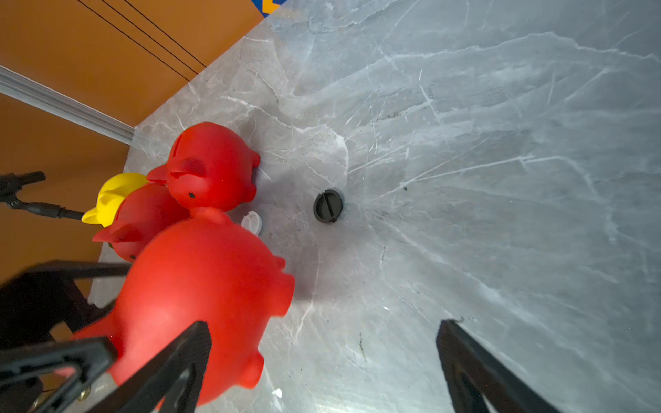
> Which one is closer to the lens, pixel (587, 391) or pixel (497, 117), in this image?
Pixel (587, 391).
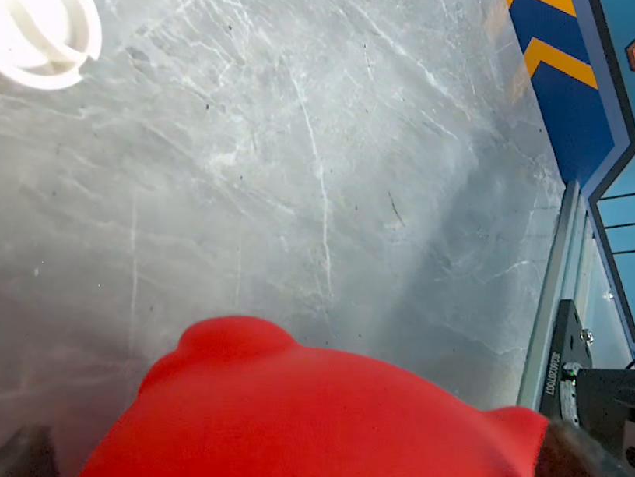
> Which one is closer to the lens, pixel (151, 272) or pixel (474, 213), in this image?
Pixel (151, 272).
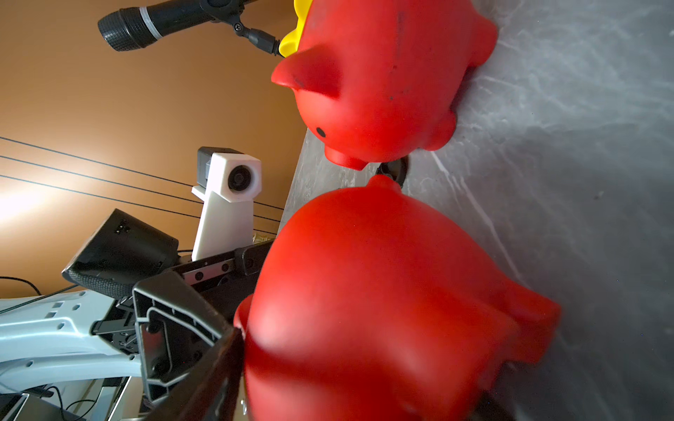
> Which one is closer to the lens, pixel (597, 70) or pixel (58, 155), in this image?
Pixel (597, 70).
